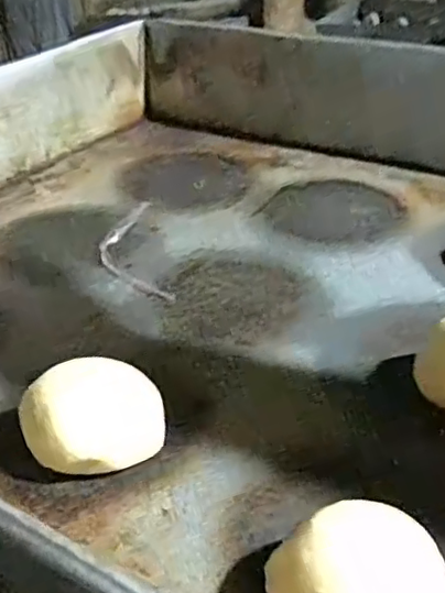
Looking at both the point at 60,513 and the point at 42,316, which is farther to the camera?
the point at 42,316

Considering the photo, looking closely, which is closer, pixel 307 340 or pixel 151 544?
pixel 151 544

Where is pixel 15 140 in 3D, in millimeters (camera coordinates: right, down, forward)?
(-138, -101, 458)

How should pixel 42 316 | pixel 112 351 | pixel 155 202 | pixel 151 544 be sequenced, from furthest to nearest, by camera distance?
pixel 155 202 → pixel 42 316 → pixel 112 351 → pixel 151 544

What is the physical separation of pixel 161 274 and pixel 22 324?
82mm

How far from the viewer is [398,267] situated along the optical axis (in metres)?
0.372

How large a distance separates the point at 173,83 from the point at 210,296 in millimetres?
263

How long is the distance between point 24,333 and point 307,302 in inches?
5.59

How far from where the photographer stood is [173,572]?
7.90 inches

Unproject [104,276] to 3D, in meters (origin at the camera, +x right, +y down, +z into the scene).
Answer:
(-0.065, -0.009, 0.366)

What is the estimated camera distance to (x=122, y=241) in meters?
0.401

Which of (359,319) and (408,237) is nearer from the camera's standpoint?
(359,319)

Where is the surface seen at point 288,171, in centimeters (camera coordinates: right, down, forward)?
(4.4, -8.2, 48.3)

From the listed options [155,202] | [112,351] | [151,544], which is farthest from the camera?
[155,202]

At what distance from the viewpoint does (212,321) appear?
32.8 cm

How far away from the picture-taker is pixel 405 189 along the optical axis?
0.450 m

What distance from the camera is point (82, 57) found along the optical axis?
503 millimetres

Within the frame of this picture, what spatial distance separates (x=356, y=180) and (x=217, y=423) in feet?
0.834

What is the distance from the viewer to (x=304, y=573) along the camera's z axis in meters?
0.174

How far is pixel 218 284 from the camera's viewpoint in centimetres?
36.0

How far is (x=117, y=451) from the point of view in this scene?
240 millimetres

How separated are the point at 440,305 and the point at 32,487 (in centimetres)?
21.6
